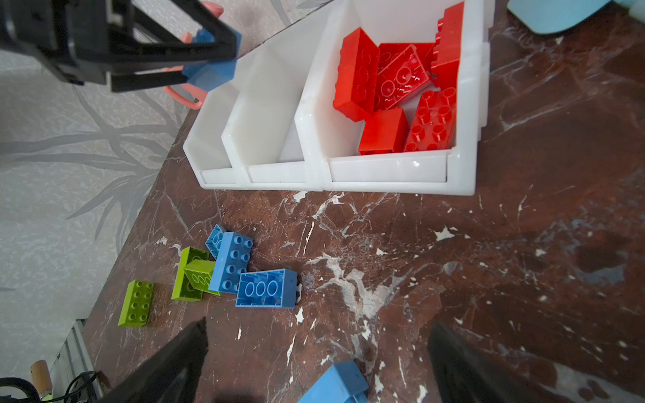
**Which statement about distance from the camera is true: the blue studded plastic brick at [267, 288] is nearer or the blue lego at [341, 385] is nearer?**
the blue lego is nearer

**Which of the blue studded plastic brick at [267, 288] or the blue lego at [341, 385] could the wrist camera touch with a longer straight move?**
the blue studded plastic brick

